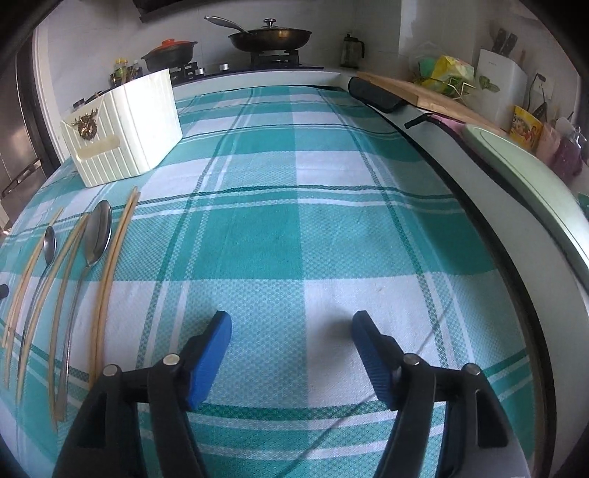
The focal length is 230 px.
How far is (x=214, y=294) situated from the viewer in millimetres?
132

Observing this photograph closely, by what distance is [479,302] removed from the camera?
12.0 centimetres

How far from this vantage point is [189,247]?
157mm

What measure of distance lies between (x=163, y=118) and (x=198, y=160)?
0.311 feet

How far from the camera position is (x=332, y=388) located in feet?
0.319

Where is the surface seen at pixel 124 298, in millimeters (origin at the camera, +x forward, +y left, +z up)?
(128, 118, -32)

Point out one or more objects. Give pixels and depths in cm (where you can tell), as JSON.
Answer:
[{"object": "pale green tray", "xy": [533, 176]}, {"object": "black roll", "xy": [375, 96], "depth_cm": 32.8}, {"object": "cream ribbed utensil box", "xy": [122, 128], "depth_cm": 17.9}, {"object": "teal-and-white checked tablecloth", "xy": [331, 228], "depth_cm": 16.5}, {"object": "wooden board", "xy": [423, 96], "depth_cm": 23.1}, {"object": "pan", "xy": [268, 35]}]

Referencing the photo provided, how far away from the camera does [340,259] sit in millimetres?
147

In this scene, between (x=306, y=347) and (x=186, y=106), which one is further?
(x=186, y=106)

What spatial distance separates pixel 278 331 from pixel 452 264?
13.7 centimetres

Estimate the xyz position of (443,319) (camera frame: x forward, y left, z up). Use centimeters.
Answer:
(11.5, -9.7, -4.1)

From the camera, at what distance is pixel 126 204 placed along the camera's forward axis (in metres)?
0.190

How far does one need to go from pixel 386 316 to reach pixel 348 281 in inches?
1.28

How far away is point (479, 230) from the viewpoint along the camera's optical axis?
16.6cm

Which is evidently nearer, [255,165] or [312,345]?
[312,345]

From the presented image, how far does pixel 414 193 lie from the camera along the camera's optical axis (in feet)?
0.648

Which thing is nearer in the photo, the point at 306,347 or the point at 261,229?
the point at 306,347

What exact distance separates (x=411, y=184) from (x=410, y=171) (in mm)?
29
